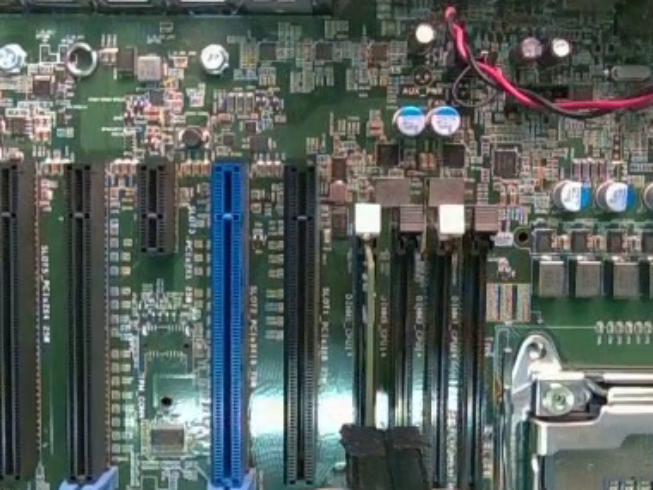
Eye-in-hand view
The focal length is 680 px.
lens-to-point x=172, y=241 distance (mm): 194
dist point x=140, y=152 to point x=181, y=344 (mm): 57
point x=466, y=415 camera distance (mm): 200
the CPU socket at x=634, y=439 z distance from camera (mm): 197
